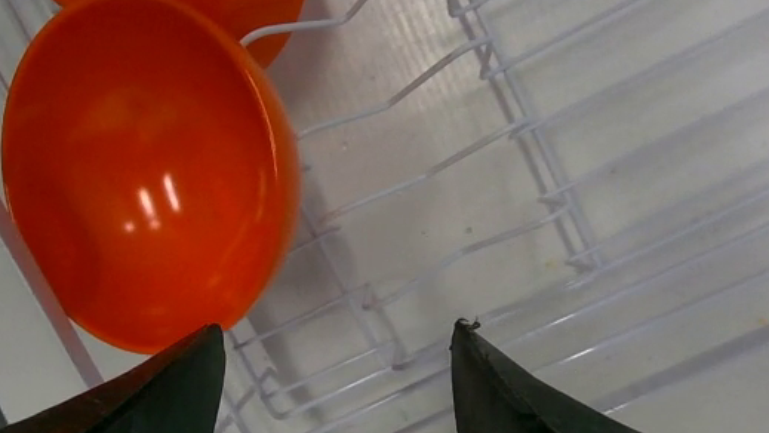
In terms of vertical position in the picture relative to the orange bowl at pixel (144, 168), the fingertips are further down.
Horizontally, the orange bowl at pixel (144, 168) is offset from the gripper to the left.
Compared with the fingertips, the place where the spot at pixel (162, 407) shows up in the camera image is lower.
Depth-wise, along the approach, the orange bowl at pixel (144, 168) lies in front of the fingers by 7.6 centimeters.
